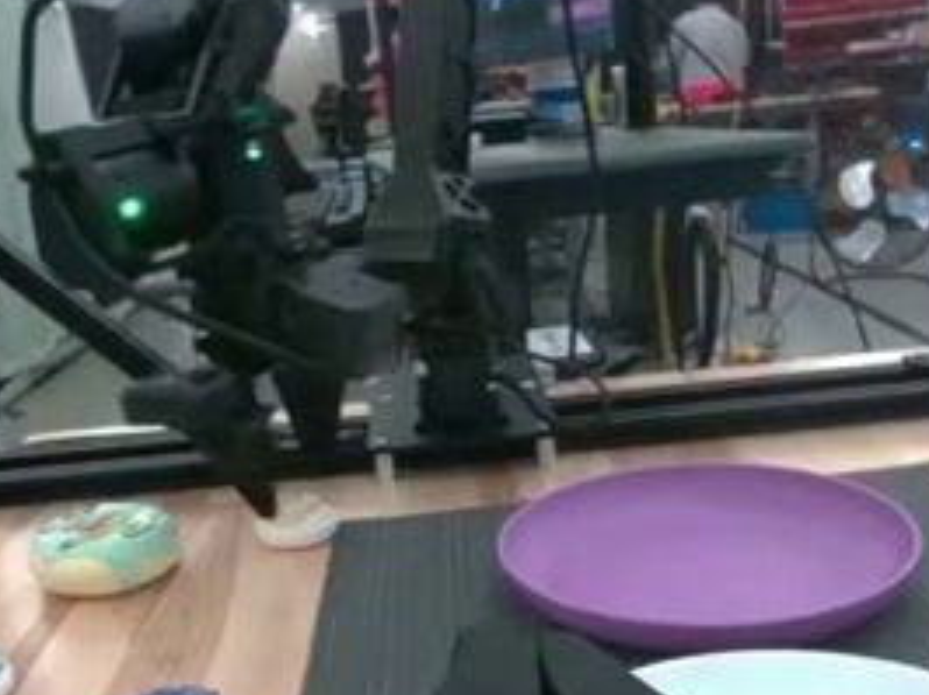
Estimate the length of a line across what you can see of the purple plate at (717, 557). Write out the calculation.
True size: about 19.1 cm
Edges: (501, 558), (916, 558)
Apparent size = 916 - 501 = 415 px
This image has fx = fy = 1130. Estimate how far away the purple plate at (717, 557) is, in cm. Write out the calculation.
Depth = focal length * true size / apparent size = 1130 * 19.1 / 415 = 52.0 cm
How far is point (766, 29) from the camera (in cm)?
376.0
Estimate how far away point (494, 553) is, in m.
0.61
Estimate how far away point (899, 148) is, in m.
3.75
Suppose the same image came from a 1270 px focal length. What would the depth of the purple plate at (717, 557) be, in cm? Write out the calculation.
Depth = focal length * true size / apparent size = 1270 * 19.1 / 415 = 58.5 cm
